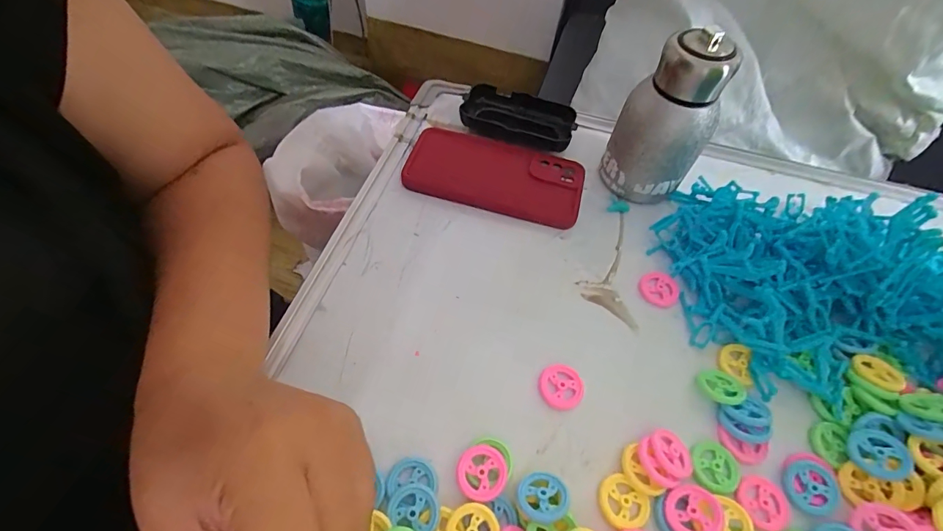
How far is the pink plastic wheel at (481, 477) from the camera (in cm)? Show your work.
Edge pixels: (481, 444), (481, 502)
Real span across the view ≈ 3.5 cm
Span in pixels = 502 − 444 = 58 px
Focal length ≈ 420 px
Depth = focal length × real span / span in pixels = 420 × 3.5 / 58 = 25.3 cm
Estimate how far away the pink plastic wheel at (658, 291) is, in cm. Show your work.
Edge pixels: (638, 289), (680, 289)
Real span across the view ≈ 3.3 cm
Span in pixels = 680 − 638 = 42 px
Depth = focal length × real span / span in pixels = 420 × 3.3 / 42 = 33.0 cm
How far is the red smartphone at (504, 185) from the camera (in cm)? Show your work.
Edge pixels: (409, 154), (581, 199)
Real span across the view ≈ 16.4 cm
Span in pixels = √((581 − 409)² + (199 − 154)²) = 178 px
Depth = focal length × real span / span in pixels = 420 × 16.4 / 178 = 38.7 cm
